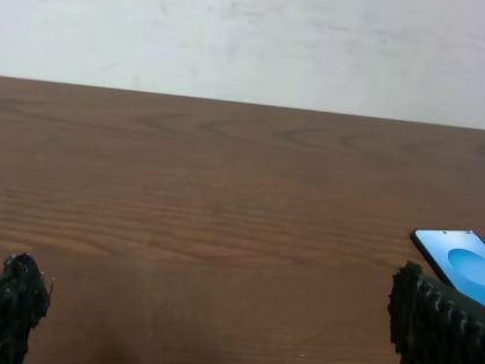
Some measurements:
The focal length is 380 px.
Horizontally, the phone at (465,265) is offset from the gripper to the right.
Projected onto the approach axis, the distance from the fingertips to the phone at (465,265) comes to 7.6 inches.
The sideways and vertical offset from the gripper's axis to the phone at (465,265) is 9.0 inches right and 6.6 inches down.
